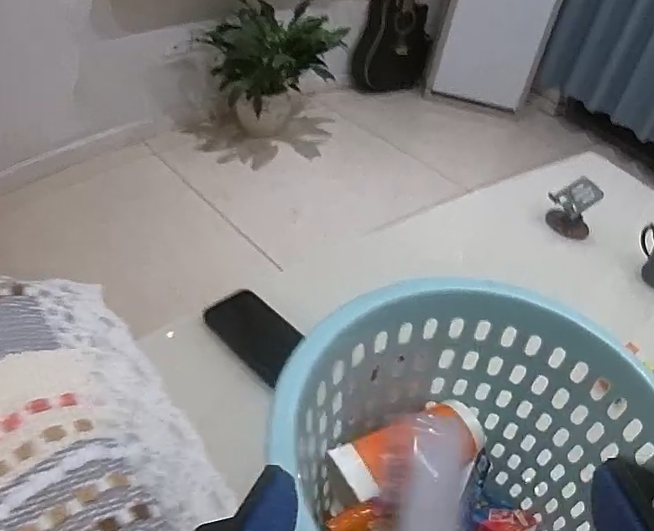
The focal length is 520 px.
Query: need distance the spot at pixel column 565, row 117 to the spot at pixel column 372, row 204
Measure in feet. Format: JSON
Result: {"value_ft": 5.1}
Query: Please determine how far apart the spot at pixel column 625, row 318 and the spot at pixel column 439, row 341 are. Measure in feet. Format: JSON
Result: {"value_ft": 1.8}
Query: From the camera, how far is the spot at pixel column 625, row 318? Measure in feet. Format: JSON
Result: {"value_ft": 2.4}
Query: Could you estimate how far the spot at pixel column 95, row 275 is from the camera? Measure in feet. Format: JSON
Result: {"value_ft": 4.1}
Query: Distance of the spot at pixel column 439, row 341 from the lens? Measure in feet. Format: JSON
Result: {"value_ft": 1.2}
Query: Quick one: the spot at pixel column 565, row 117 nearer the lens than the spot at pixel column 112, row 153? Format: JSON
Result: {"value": false}
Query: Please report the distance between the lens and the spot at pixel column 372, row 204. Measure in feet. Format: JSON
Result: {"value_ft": 5.3}
